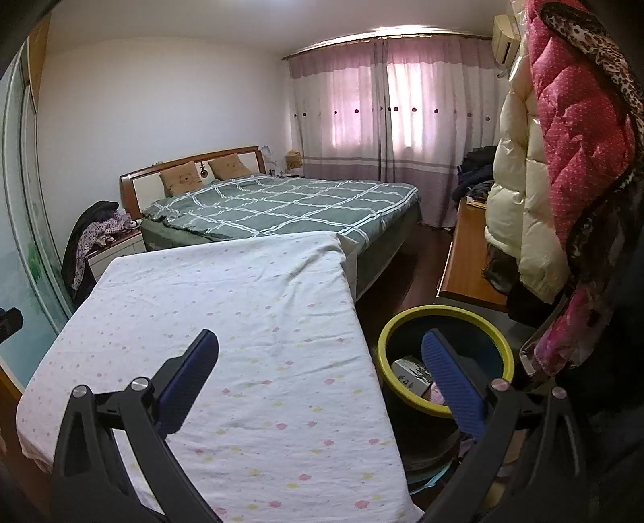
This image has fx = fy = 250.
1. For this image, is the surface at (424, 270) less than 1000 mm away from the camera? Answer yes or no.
no
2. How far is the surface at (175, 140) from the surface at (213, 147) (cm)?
around 53.1 cm
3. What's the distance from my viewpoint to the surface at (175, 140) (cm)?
around 215.0 cm
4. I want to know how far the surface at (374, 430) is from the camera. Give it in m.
around 0.198 m
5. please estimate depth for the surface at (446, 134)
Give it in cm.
around 233.1 cm
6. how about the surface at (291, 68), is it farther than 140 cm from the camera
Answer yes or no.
yes
